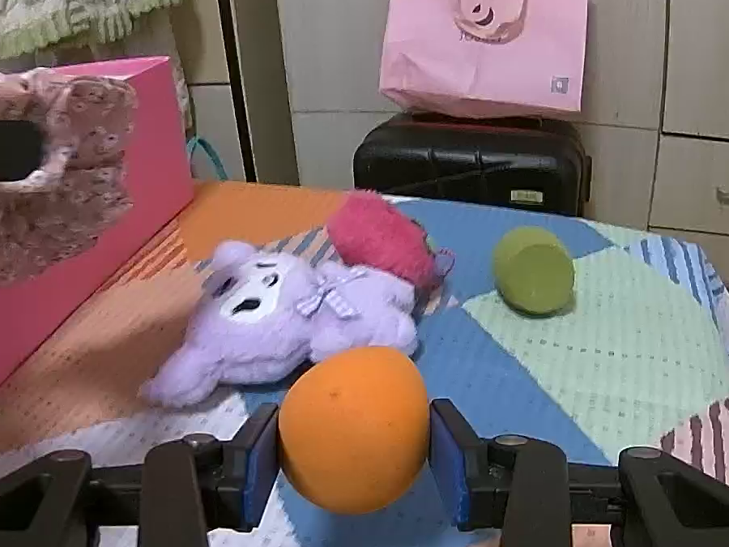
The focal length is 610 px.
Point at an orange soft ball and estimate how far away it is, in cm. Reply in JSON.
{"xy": [355, 418], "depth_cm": 12.7}
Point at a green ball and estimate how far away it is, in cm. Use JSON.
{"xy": [530, 261], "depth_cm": 28.3}
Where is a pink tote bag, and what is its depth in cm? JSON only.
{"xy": [485, 34], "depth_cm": 85.2}
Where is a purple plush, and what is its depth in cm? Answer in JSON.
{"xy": [270, 312], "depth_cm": 25.6}
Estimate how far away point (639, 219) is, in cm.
105.0
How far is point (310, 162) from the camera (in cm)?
120.7
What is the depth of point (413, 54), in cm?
89.7
